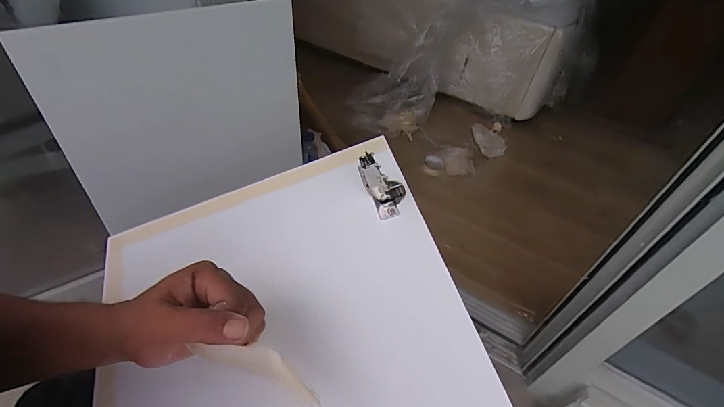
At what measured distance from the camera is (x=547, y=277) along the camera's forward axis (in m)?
1.067

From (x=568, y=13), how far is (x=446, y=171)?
2.057 ft

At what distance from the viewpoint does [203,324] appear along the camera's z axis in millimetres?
259

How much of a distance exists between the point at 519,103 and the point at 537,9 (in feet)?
1.112

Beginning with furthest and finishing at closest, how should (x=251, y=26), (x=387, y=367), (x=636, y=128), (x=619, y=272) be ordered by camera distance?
1. (x=636, y=128)
2. (x=619, y=272)
3. (x=251, y=26)
4. (x=387, y=367)

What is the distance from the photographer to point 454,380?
17.14 inches

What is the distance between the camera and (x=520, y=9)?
121.4 cm

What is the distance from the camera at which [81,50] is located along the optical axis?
0.509m

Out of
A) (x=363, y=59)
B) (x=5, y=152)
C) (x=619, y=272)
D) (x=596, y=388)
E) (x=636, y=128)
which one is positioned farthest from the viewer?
(x=363, y=59)

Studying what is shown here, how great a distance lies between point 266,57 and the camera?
56.2cm

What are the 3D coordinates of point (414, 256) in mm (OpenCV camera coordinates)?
(64, 67, 477)

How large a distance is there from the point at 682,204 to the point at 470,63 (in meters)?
1.077

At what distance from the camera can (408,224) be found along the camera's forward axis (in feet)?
1.568

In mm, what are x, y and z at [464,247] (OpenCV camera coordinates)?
(305, 133, 1152)

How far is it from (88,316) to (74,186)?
1.079m

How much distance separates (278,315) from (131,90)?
415 mm

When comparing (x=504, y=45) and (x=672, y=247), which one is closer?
(x=672, y=247)

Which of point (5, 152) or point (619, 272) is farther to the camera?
point (5, 152)

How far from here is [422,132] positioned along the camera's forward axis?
1.457m

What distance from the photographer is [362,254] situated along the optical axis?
0.497 metres

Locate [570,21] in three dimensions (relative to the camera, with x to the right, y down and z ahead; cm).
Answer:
(68.7, -60.1, 128.6)

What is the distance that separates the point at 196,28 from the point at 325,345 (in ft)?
1.500
